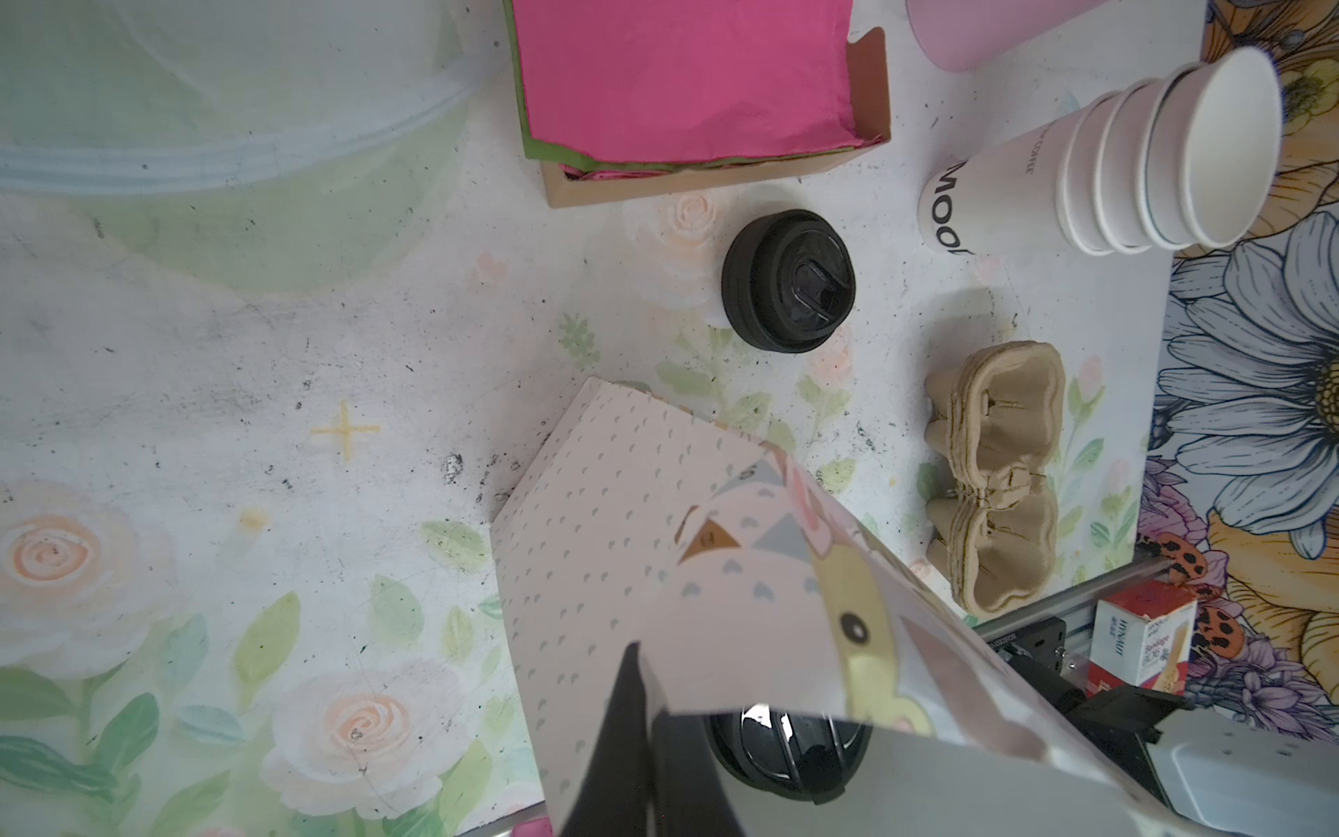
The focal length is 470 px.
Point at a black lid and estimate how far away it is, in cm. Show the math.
Location: (788, 274)
Edge pixels: (722, 281), (854, 281)
Size in pixels = 854 − 722 = 132 px
Actual size ≈ 9.1 cm
Distance = focal length × actual size ÷ size in pixels = 470 × 9.1 ÷ 132 = 32.4 cm
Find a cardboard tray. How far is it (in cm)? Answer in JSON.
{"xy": [867, 59], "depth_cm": 29.0}
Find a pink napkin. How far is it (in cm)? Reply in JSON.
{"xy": [653, 79], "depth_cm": 24.9}
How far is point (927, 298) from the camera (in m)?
0.40
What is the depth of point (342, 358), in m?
0.26
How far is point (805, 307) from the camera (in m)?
0.31
